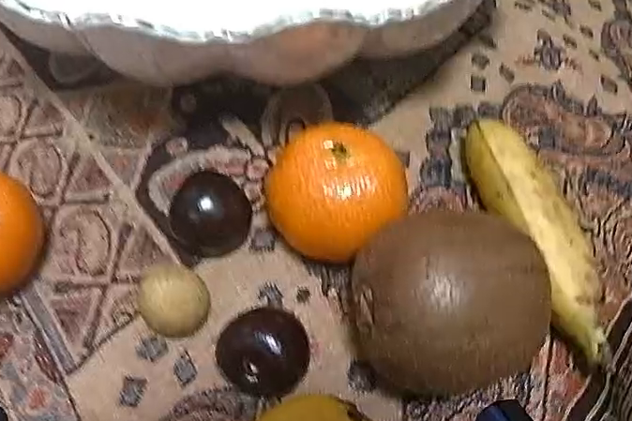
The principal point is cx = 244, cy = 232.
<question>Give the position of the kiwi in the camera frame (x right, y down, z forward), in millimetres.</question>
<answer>54, 16, 143</answer>
